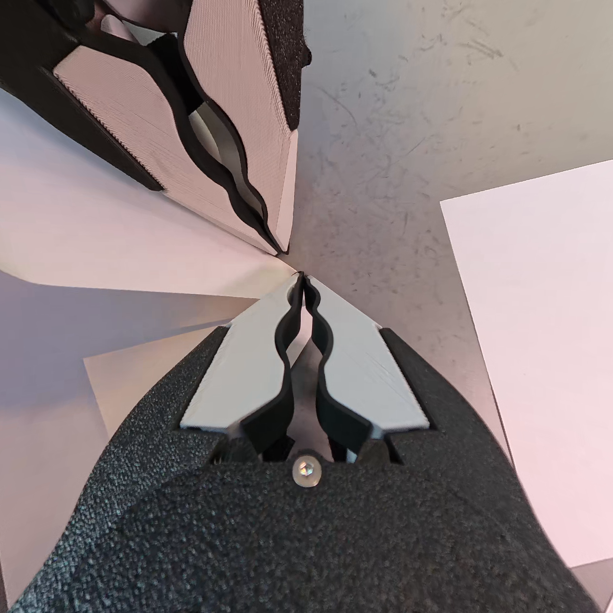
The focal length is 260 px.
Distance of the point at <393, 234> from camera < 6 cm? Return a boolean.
false
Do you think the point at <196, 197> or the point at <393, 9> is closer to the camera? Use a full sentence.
Comparing the point at <196, 197> with the point at <393, 9>, the nearer to the camera is the point at <196, 197>.
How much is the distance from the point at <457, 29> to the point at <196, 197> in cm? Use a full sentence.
From the point at <457, 29> to the point at <196, 197> it is 19.7 cm.
